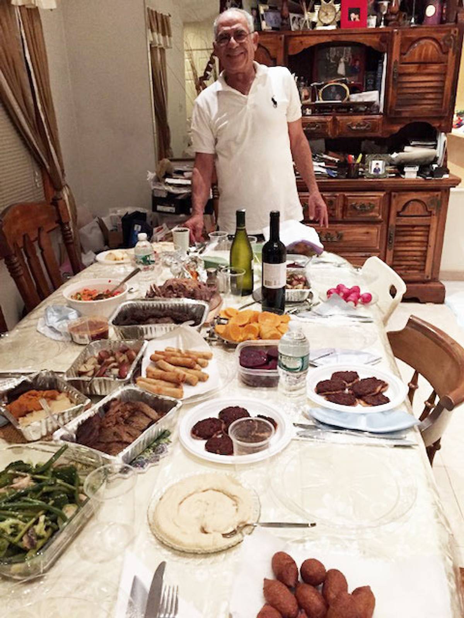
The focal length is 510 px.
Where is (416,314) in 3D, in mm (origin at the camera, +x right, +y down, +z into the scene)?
(1274, 41, 3512)

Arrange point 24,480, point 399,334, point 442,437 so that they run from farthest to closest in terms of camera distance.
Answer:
1. point 442,437
2. point 399,334
3. point 24,480

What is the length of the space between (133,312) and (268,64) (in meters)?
2.54

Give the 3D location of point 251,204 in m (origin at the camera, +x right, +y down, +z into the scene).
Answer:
(0.11, -0.56, 2.73)

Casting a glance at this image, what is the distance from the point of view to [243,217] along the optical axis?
1782mm

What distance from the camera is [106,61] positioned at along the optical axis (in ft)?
12.3

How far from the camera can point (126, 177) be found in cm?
402

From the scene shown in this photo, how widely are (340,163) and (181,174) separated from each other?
1.15 m

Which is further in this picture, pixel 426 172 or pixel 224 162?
pixel 426 172

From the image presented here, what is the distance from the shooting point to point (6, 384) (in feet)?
3.84

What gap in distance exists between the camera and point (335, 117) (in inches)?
136

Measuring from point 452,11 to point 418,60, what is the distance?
14.2 inches

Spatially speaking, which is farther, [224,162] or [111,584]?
[224,162]

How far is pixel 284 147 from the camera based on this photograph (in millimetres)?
2695

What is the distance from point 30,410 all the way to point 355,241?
295 centimetres

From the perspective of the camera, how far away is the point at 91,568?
2.45 ft

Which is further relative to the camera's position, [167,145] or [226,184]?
[167,145]

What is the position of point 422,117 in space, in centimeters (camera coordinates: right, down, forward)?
(129, -129, 343)

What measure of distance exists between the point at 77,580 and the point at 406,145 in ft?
12.2

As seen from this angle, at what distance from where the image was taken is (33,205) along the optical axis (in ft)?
7.59

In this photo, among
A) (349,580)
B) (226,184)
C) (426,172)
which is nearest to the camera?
(349,580)

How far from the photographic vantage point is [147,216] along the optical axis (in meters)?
3.74

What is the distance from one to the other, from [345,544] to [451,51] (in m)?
3.42
